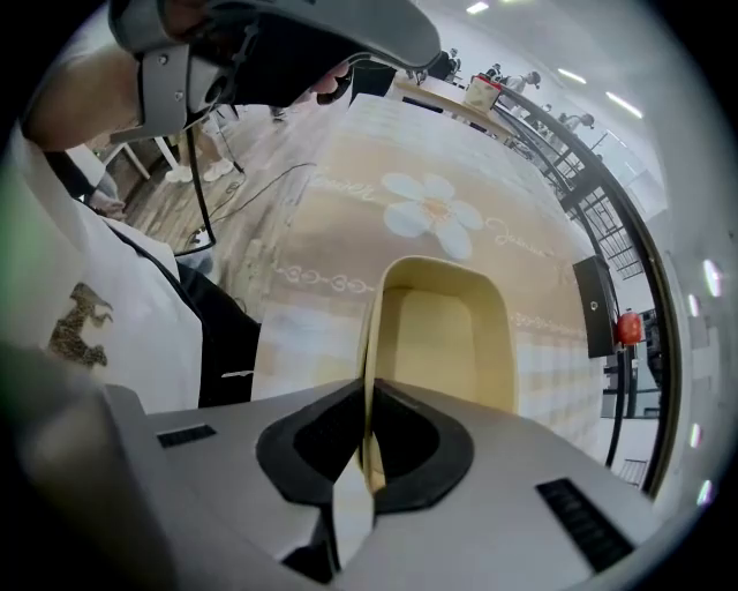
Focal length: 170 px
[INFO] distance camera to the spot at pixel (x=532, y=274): 24.8cm
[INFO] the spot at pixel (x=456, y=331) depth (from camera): 15.0cm
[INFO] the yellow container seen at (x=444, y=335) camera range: 14.9cm
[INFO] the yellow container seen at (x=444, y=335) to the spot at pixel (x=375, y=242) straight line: 13.0cm
